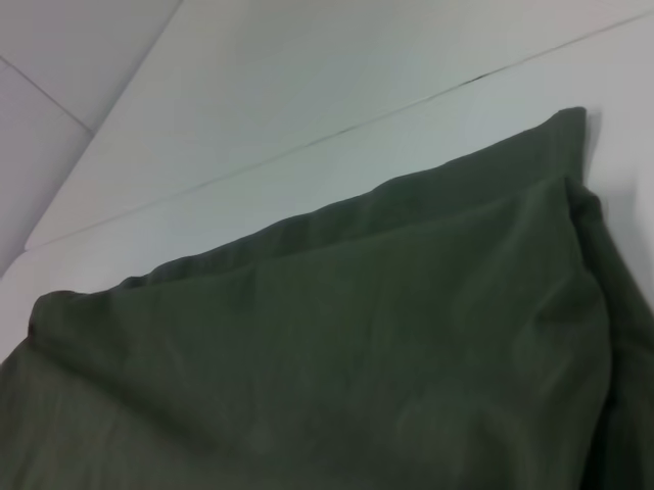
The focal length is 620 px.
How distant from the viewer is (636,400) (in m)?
0.220

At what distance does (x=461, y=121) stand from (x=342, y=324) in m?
0.152

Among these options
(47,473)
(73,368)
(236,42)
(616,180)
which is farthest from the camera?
(236,42)

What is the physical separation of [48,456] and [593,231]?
15.08 inches

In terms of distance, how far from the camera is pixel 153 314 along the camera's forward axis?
0.487m

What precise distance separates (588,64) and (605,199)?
0.341 ft

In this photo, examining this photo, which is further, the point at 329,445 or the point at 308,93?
the point at 308,93

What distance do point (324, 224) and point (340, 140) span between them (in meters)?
0.094

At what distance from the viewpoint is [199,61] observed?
0.871m

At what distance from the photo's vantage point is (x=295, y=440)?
1.019ft

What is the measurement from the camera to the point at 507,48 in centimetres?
41.0

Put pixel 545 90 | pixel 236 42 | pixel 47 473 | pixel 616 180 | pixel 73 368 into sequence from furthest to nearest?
1. pixel 236 42
2. pixel 73 368
3. pixel 47 473
4. pixel 545 90
5. pixel 616 180

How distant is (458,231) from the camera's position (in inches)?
12.94

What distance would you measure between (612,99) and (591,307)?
13.2cm

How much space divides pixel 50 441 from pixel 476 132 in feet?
1.192

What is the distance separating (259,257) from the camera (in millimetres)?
443

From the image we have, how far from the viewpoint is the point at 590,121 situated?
32.1 centimetres

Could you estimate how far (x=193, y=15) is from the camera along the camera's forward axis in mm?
1063

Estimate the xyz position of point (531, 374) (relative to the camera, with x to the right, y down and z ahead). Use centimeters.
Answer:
(7.7, 4.9, 24.1)

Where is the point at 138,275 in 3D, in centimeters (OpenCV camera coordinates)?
(-17.6, 2.4, 56.5)

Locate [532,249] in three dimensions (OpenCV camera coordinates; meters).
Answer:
(0.092, 0.000, 0.285)

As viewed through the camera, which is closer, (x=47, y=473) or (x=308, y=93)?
(x=47, y=473)

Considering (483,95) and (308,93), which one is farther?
(308,93)
